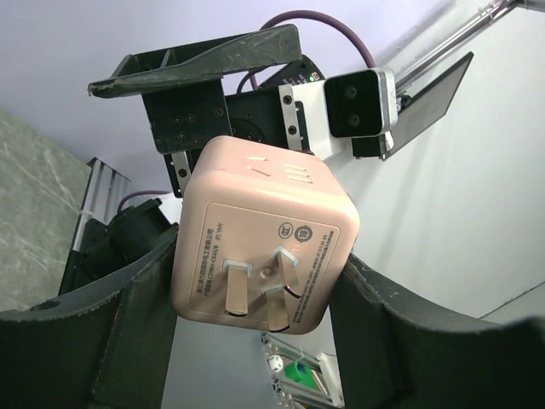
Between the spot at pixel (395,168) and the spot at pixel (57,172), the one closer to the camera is the spot at pixel (57,172).
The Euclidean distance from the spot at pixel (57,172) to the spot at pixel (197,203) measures 61.4 centimeters.
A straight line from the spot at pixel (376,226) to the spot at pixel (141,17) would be 89.7 centimeters long.
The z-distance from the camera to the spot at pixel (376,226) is 112.8 centimeters.
